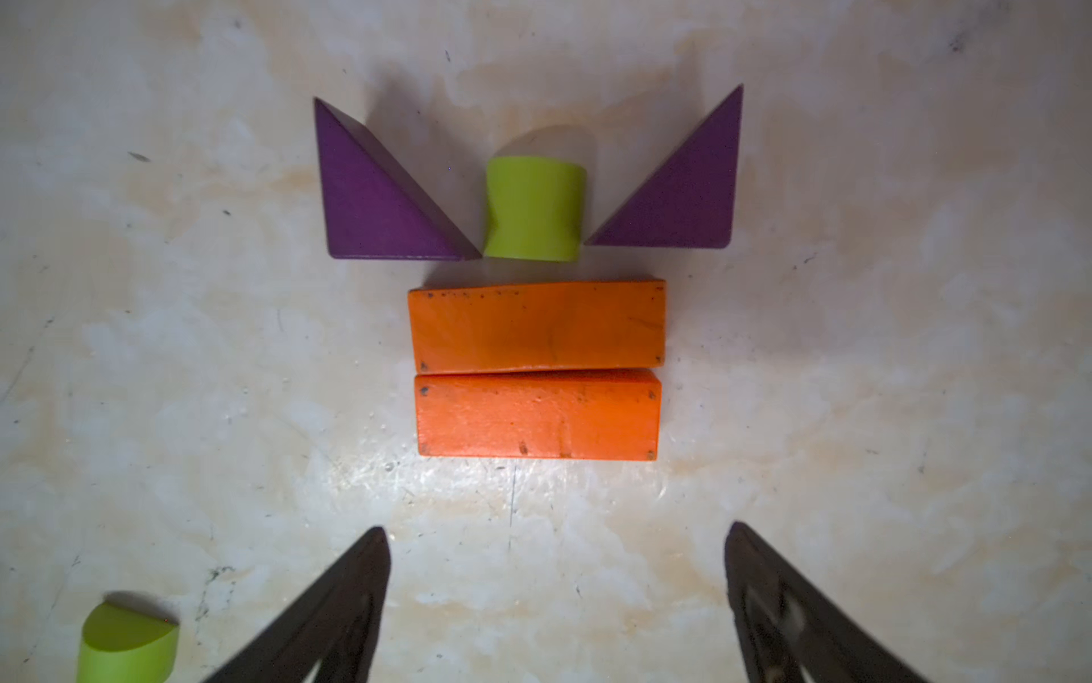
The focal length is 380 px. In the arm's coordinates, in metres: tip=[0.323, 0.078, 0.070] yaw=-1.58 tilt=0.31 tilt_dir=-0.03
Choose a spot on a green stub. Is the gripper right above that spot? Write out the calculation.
Green stub: at (532, 186)
Where the gripper would land: (547, 460)
Error right in the image ~ -0.006 m
Error up in the image ~ 0.092 m
Image right, in the arm's axes = (cos(yaw), sin(yaw)) = (cos(-1.58), sin(-1.58)) = (-0.009, -1.000)
Image up, in the arm's axes = (-sin(yaw), cos(yaw)) = (1.000, -0.009)
Move = error right * image right + error up * image up = -0.006 * (-0.009, -1.000) + 0.092 * (1.000, -0.009) = (0.092, 0.005) m
New position = tip + move = (0.323, 0.078) + (0.092, 0.005) = (0.415, 0.083) m
Distance to move = sqrt(0.092**2 + 0.005**2) = 0.092 m
Lined up (within 0.02 m)? 0.092 >= 0.02, so no
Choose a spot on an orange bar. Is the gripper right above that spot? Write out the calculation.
Orange bar: at (582, 414)
Where the gripper would land: (547, 460)
Error right in the image ~ 0.012 m
Error up in the image ~ 0.017 m
Image right, in the arm's axes = (cos(yaw), sin(yaw)) = (cos(-1.58), sin(-1.58)) = (-0.009, -1.000)
Image up, in the arm's axes = (-sin(yaw), cos(yaw)) = (1.000, -0.009)
Move = error right * image right + error up * image up = 0.012 * (-0.009, -1.000) + 0.017 * (1.000, -0.009) = (0.017, -0.012) m
New position = tip + move = (0.323, 0.078) + (0.017, -0.012) = (0.340, 0.066) m
Distance to move = sqrt(0.017**2 + (-0.012)**2) = 0.021 m
Lined up (within 0.02 m)? 0.021 >= 0.02, so no
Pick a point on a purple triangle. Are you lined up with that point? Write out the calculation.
Purple triangle: at (677, 212)
Where the gripper would land: (547, 460)
Error right in the image ~ 0.037 m
Error up in the image ~ 0.082 m
Image right, in the arm's axes = (cos(yaw), sin(yaw)) = (cos(-1.58), sin(-1.58)) = (-0.009, -1.000)
Image up, in the arm's axes = (-sin(yaw), cos(yaw)) = (1.000, -0.009)
Move = error right * image right + error up * image up = 0.037 * (-0.009, -1.000) + 0.082 * (1.000, -0.009) = (0.082, -0.038) m
New position = tip + move = (0.323, 0.078) + (0.082, -0.038) = (0.405, 0.040) m
Distance to move = sqrt(0.082**2 + (-0.038)**2) = 0.090 m
Lined up (within 0.02 m)? 0.090 >= 0.02, so no
